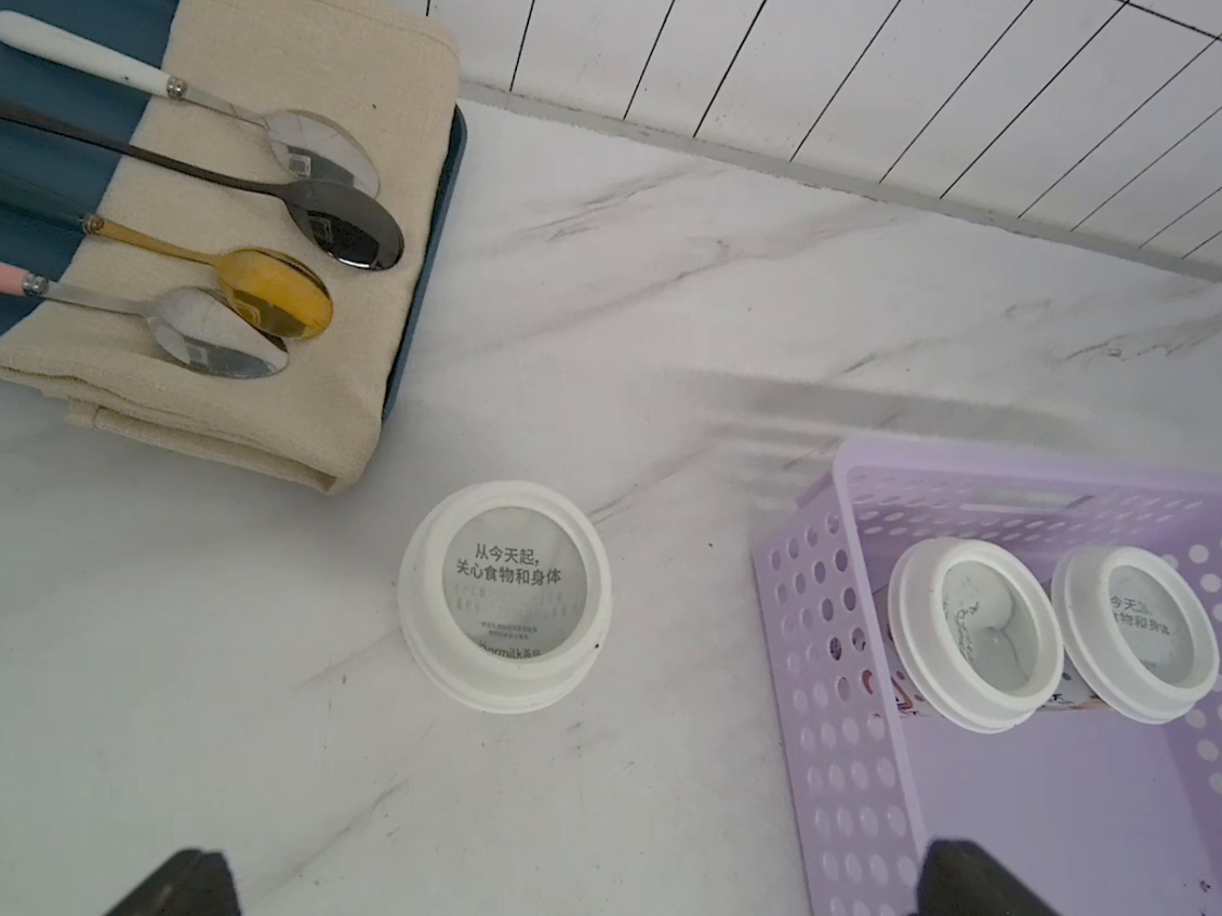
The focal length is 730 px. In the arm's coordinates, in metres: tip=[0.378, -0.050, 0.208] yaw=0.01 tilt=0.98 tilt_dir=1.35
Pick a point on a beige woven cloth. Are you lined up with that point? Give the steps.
Beige woven cloth: at (284, 40)
Where the gripper would land if lowered vertically: (374, 864)
Offset right in the picture ≈ -0.085 m
Offset up in the picture ≈ 0.340 m
Picture right, in the arm's axes = (cos(yaw), sin(yaw)) = (cos(0.01), sin(0.01)) = (1.000, 0.010)
Picture up, in the arm's axes = (-sin(yaw), cos(yaw)) = (-0.010, 1.000)
Move = offset right · picture right + offset up · picture up = -0.085 · (1.000, 0.010) + 0.340 · (-0.010, 1.000) = (-0.088, 0.339) m
Goal = tip + move = (0.378, -0.050) + (-0.088, 0.339) = (0.290, 0.289) m
Distance to move = √((-0.088)² + 0.339²) = 0.350 m
Lined up (within 0.02 m)? 0.350 ≥ 0.02, so no
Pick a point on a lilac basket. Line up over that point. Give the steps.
Lilac basket: at (1207, 838)
Where the gripper would land if lowered vertically: (374, 864)
Offset right in the picture ≈ 0.411 m
Offset up in the picture ≈ 0.010 m
Picture right, in the arm's axes = (cos(yaw), sin(yaw)) = (cos(0.01), sin(0.01)) = (1.000, 0.010)
Picture up, in the arm's axes = (-sin(yaw), cos(yaw)) = (-0.010, 1.000)
Move = offset right · picture right + offset up · picture up = 0.411 · (1.000, 0.010) + 0.010 · (-0.010, 1.000) = (0.411, 0.014) m
Goal = tip + move = (0.378, -0.050) + (0.411, 0.014) = (0.789, -0.036) m
Distance to move = √(0.411² + 0.014²) = 0.411 m
Lined up already (within 0.02 m)? 0.411 ≥ 0.02, so no
